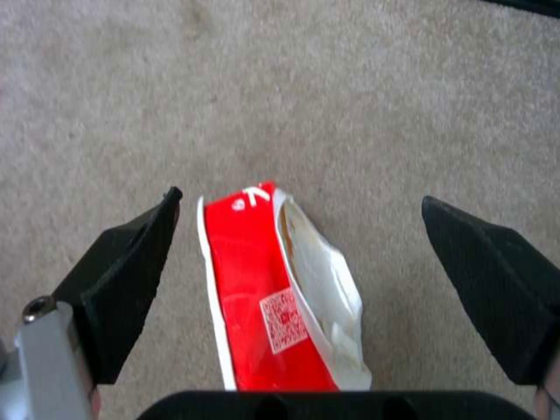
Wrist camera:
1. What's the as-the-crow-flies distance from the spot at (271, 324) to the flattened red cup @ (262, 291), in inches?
0.6 in
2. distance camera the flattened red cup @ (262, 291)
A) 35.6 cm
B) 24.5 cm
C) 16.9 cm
C
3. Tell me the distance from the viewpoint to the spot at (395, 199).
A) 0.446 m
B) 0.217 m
B
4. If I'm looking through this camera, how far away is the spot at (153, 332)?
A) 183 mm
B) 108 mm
A
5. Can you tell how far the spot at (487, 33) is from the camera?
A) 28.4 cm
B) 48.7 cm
A
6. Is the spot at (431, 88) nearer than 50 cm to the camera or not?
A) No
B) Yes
B
